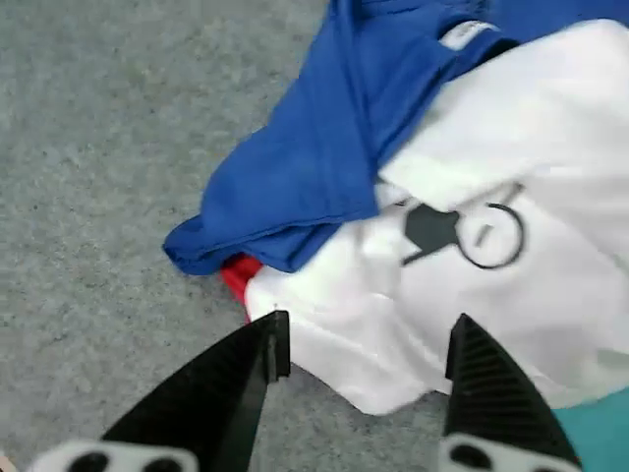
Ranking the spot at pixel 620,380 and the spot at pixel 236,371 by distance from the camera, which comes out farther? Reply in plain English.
The spot at pixel 620,380 is further away.

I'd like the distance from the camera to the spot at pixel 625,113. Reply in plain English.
Around 7.7 inches.

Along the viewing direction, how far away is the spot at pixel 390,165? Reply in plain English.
It's roughly 8.8 inches from the lens.

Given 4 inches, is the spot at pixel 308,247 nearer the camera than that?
no

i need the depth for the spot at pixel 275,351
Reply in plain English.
The spot at pixel 275,351 sits about 4.7 inches away.

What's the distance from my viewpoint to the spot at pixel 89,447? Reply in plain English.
Roughly 2.9 inches from the viewpoint.

